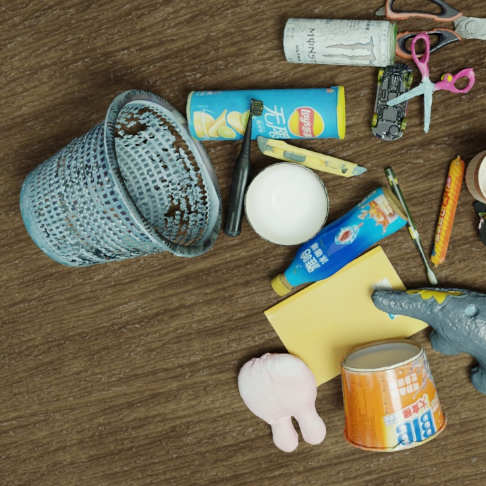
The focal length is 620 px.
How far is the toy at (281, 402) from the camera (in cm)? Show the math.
Edges: (266, 353), (293, 450)
True span across the view: about 15.4 cm
Apparent span = sqrt((293 - 266)^2 + (450 - 353)^2) = 101 px
Depth = focal length * true span / apparent span = 620 * 15.4 / 101 = 94.5 cm
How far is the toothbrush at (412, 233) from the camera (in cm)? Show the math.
Edges: (387, 167), (434, 285)
True span across the view: about 18.5 cm
Apparent span = sqrt((434 - 387)^2 + (285 - 167)^2) = 127 px
Depth = focal length * true span / apparent span = 620 * 18.5 / 127 = 90.3 cm
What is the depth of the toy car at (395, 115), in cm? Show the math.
Edges: (396, 63), (386, 140)
True span across the view: about 10.8 cm
Apparent span = sqrt((396 - 386)^2 + (140 - 63)^2) = 78 px
Depth = focal length * true span / apparent span = 620 * 10.8 / 78 = 85.8 cm
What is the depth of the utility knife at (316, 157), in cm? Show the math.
Edges: (257, 141), (362, 173)
True span across the view: about 15.5 cm
Apparent span = sqrt((362 - 257)^2 + (173 - 141)^2) = 110 px
Depth = focal length * true span / apparent span = 620 * 15.5 / 110 = 87.4 cm
